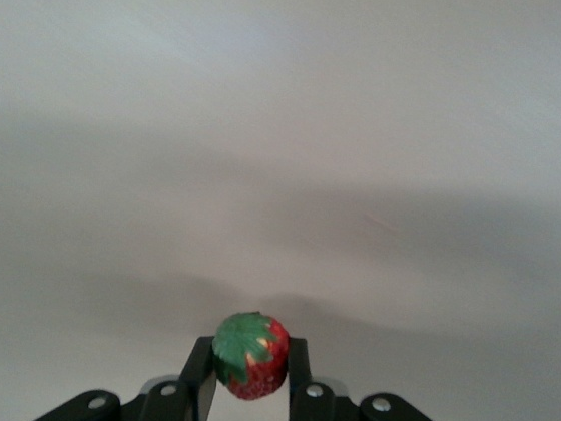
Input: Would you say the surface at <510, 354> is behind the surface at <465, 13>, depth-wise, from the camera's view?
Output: yes
